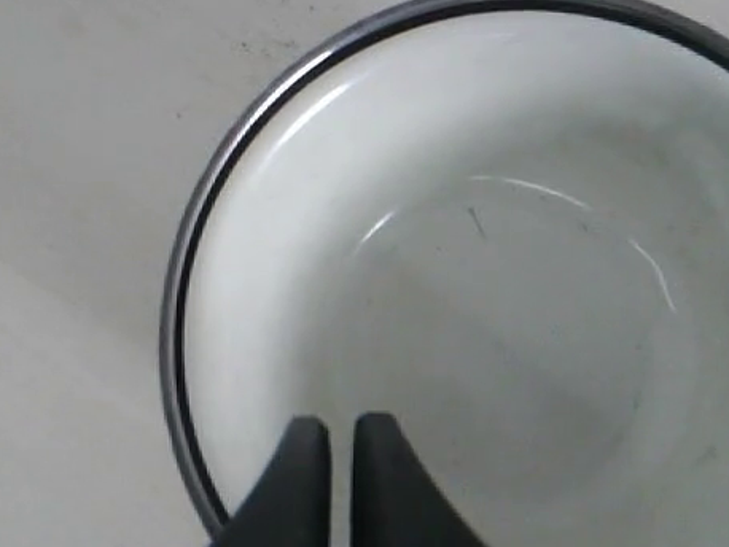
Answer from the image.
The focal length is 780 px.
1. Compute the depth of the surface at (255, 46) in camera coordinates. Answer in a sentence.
From where the picture was taken, the surface at (255, 46) is about 25.3 centimeters away.
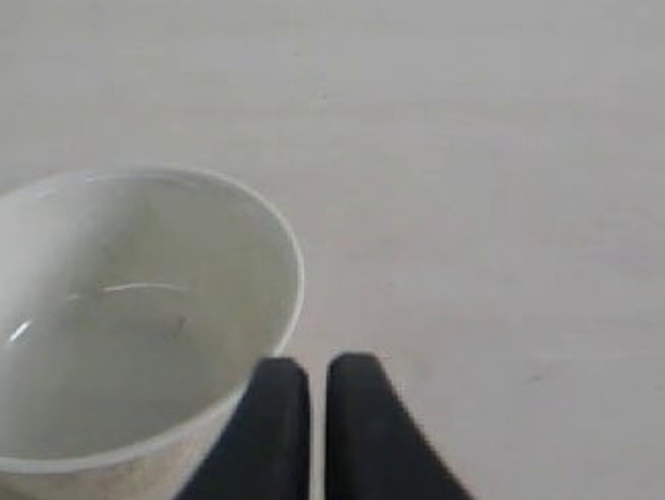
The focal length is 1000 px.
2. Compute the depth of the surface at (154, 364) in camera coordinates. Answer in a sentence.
From where the picture was taken, the surface at (154, 364) is about 35.0 centimeters away.
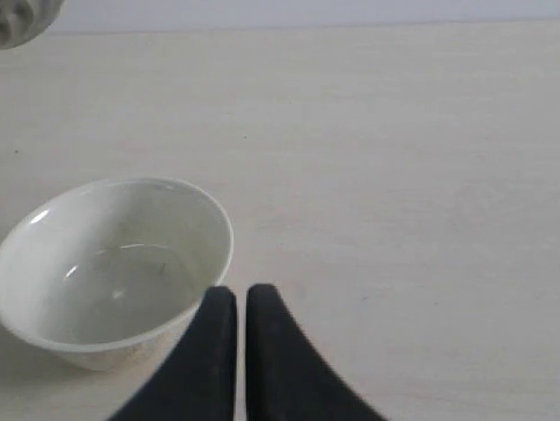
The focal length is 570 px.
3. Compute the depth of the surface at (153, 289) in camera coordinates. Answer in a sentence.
From where the picture was taken, the surface at (153, 289) is about 34.7 centimeters away.
